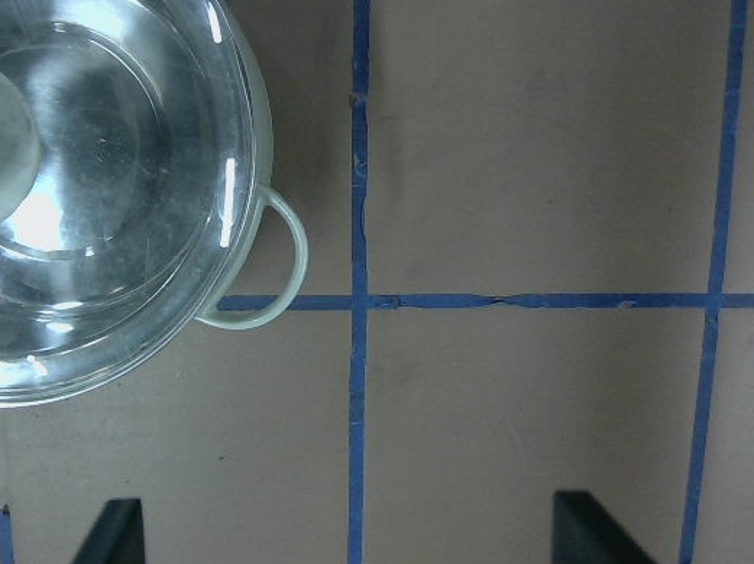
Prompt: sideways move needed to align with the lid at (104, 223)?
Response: left 12.1 centimeters

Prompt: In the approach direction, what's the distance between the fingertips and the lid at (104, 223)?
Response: 22.8 centimeters

